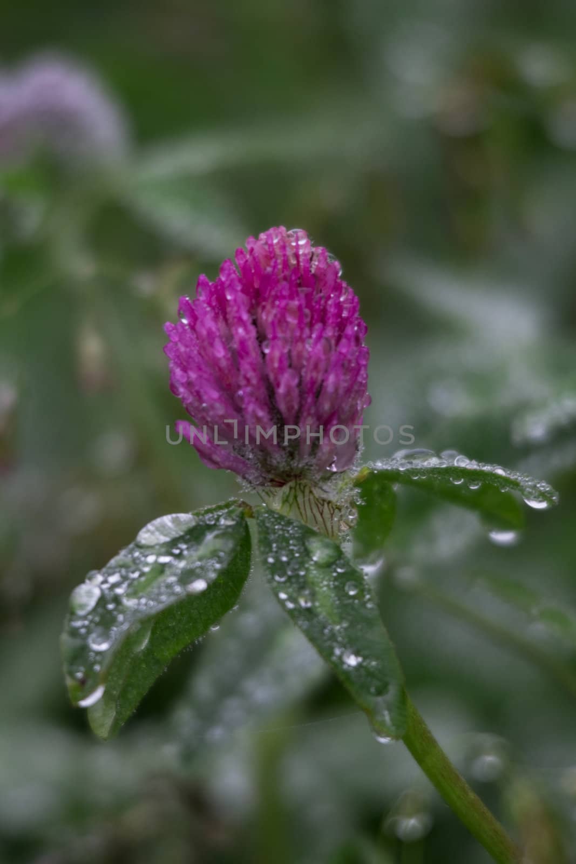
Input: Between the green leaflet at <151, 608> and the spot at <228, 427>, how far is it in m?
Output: approximately 0.023 m
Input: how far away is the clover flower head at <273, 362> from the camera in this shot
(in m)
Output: approximately 0.141 m
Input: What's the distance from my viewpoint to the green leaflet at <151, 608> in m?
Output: approximately 0.129 m
